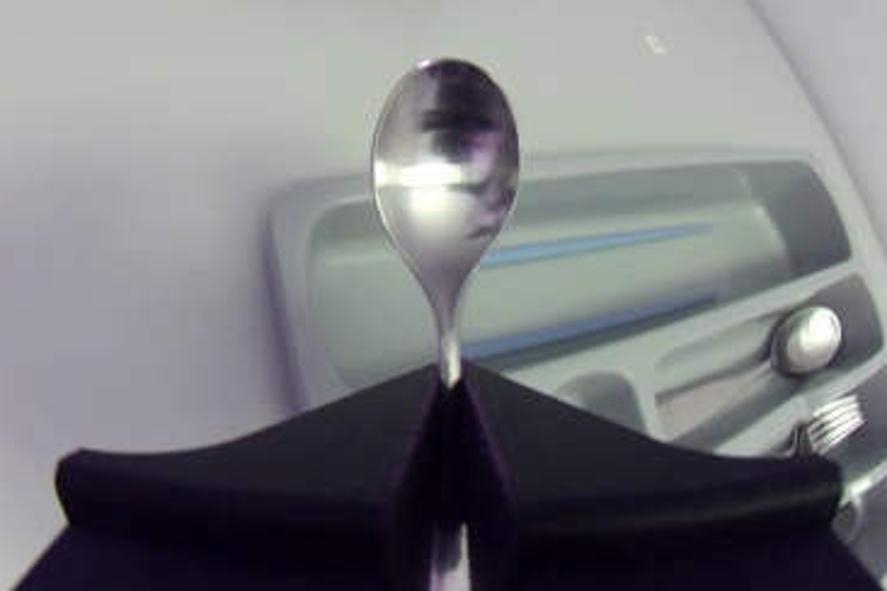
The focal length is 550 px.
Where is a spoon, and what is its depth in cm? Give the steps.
Position in the image: (444, 151)
Edges: (384, 222), (505, 222)
Span in pixels = 505 - 384 = 121 px
Real span ~ 2.5 cm
Depth = focal length * real span / span in pixels = 550 * 2.5 / 121 = 11.4 cm
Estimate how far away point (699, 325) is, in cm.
22.0
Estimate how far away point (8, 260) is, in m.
0.163
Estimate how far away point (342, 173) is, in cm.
24.2
